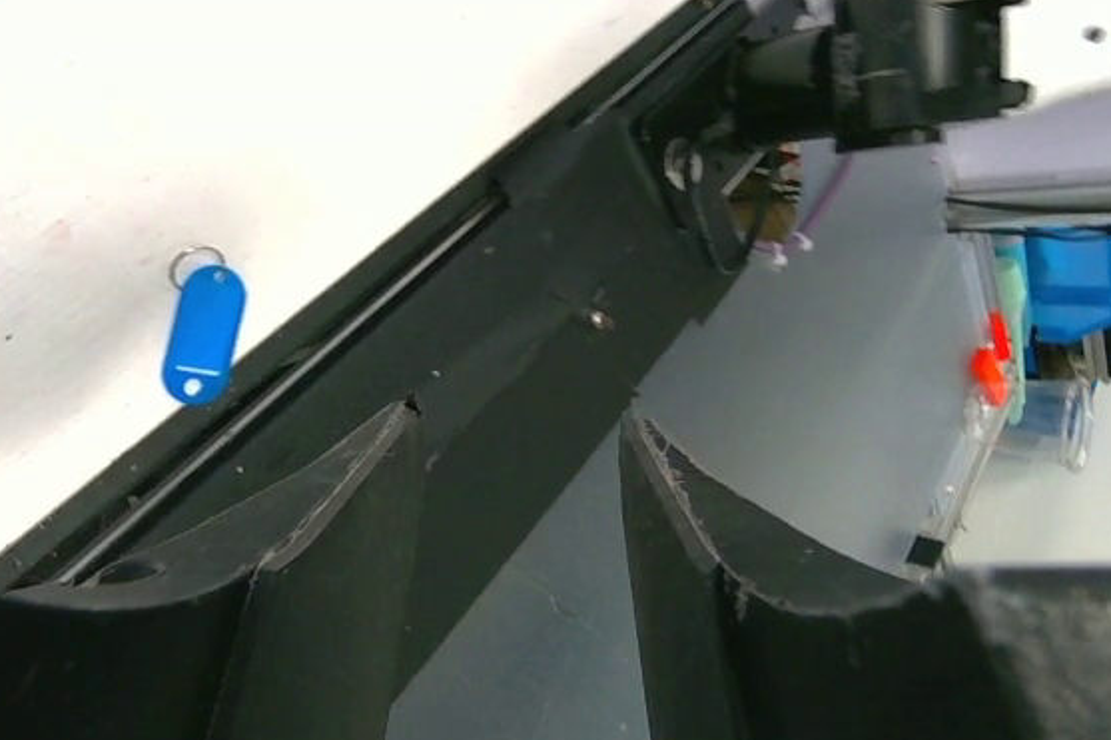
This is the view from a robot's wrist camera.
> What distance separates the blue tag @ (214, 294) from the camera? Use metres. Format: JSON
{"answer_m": 0.269}
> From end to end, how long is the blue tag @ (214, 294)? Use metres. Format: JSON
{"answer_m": 0.048}
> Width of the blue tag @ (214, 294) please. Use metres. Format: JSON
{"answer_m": 0.020}
